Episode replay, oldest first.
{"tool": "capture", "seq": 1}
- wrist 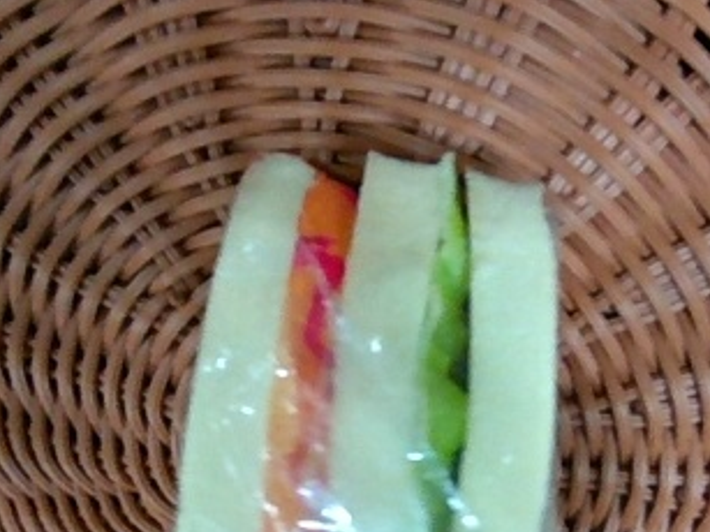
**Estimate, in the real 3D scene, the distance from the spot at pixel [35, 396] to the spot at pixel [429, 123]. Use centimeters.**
9.4

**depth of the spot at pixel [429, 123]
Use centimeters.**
15.0

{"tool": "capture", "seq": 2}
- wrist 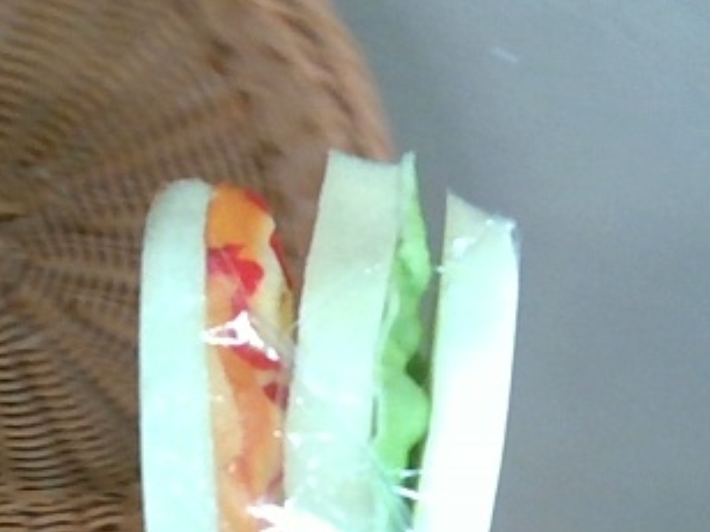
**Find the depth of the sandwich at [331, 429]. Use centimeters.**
11.1

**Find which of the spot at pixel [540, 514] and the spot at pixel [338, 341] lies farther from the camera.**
spot at pixel [540, 514]

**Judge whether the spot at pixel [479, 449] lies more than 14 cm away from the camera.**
no

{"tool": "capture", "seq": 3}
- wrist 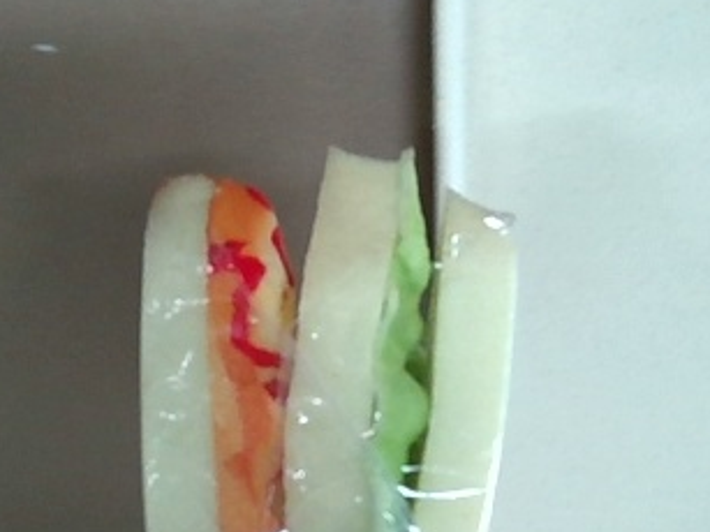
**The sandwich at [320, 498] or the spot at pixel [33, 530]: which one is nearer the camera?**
sandwich at [320, 498]

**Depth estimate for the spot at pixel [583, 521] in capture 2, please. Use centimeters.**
36.0

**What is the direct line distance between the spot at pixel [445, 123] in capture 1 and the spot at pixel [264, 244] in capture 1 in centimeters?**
3.9

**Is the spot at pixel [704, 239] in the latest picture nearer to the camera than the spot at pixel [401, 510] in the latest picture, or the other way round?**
spot at pixel [401, 510] in the latest picture

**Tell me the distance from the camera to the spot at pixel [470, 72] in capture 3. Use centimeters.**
21.4

